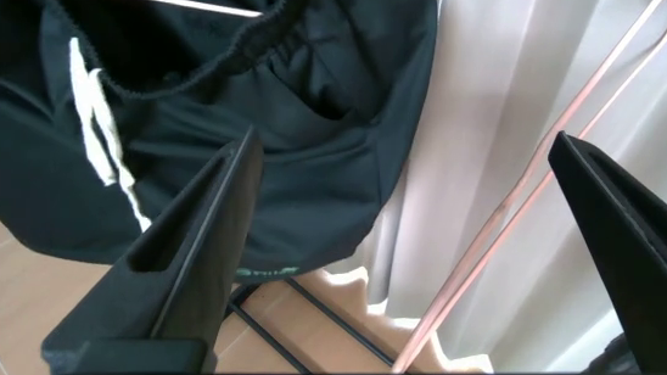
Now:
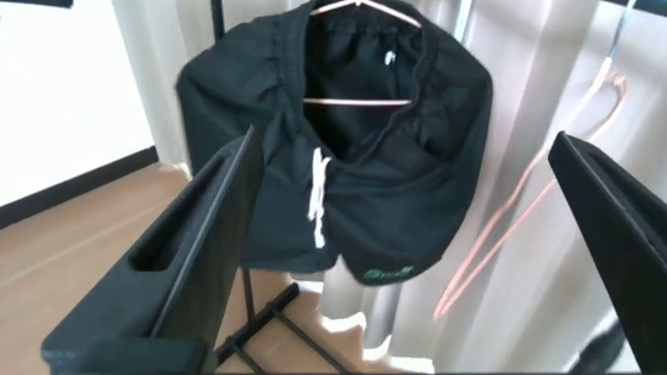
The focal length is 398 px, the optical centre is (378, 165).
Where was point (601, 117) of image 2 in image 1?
[651, 42]
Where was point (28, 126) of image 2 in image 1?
out of view
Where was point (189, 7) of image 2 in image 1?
out of view
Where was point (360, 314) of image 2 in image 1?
[362, 269]
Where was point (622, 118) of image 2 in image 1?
out of view
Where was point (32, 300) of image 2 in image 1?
[25, 264]
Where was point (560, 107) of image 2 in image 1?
[589, 30]
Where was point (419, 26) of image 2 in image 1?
out of view
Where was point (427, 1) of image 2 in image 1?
out of view
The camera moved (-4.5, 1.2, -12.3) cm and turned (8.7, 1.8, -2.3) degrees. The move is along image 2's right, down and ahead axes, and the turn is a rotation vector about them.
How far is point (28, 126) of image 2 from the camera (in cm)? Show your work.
In image 1: out of view, so can't triangulate
Depth by eye ≈ 132.8 cm
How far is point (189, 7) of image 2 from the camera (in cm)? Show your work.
In image 1: out of view, so can't triangulate
Depth by eye ≈ 113.6 cm
